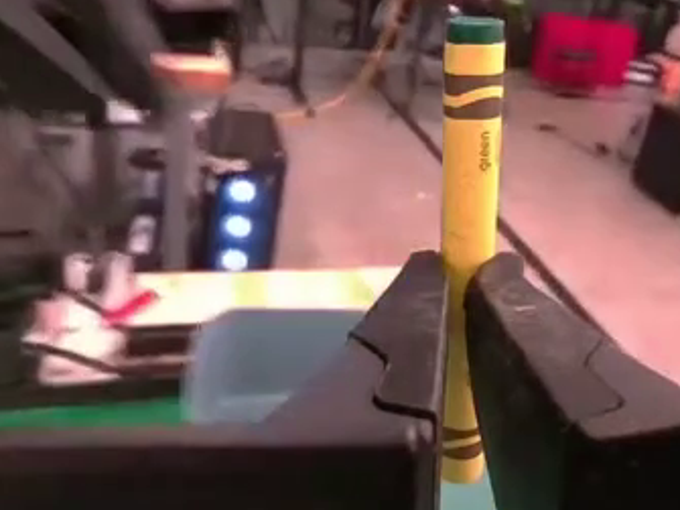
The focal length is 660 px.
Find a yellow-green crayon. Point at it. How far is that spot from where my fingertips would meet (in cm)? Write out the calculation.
Where the fingertips would meet: at (471, 290), depth ≈ 10.9 cm
Yellow-green crayon: at (476, 33), depth ≈ 9.2 cm
Forward = object depth − fingertip depth = 9.2 − 10.9 = -1.7 cm
Right of the fingertips ≈ -0.1 cm
Down from the fingertips ≈ -3.8 cm
Straight-line distance = √(forward² + right² + down²) = √((-1.7)² + (-0.1)² + (-3.8)²) = 4.2 cm
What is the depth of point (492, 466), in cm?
8.8
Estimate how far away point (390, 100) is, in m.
4.406
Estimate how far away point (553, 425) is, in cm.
6.5
